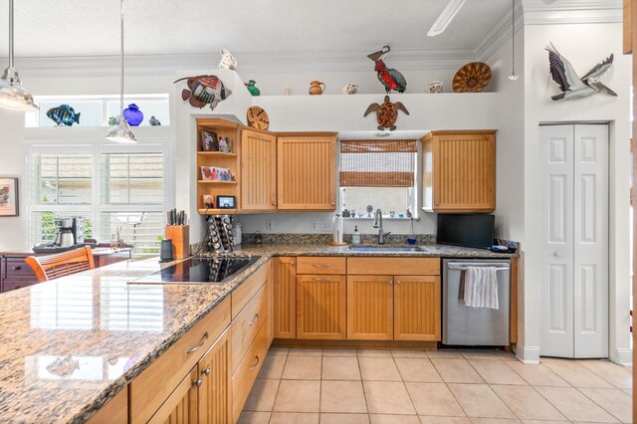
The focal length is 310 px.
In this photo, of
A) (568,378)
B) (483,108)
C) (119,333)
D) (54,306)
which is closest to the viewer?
(119,333)

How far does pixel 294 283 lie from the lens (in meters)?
2.90

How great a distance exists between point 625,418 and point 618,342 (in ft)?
2.97

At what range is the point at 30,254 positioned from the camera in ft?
10.4

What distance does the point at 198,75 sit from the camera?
266 centimetres

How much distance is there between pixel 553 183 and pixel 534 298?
1.01m

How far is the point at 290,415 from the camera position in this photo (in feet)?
6.46

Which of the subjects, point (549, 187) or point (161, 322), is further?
point (549, 187)

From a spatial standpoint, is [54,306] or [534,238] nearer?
[54,306]

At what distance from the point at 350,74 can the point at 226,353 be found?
316cm

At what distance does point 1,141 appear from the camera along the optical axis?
367 centimetres

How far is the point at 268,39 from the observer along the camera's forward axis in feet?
10.5

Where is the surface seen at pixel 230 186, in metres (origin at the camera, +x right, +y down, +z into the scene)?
(-0.84, -0.24, 2.91)

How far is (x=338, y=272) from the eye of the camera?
2887 mm

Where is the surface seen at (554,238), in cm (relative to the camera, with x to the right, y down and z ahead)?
(208, 23, 269)

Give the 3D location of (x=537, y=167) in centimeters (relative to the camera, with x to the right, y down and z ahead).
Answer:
(190, -38, 265)

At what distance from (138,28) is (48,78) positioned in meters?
1.64

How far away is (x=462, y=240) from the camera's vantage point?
127 inches

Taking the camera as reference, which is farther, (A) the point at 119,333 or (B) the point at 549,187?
(B) the point at 549,187

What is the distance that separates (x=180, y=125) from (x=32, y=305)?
5.88ft

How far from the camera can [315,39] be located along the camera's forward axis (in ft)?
10.5

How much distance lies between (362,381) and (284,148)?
228cm

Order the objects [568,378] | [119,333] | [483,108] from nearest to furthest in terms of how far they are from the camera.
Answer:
[119,333] < [568,378] < [483,108]
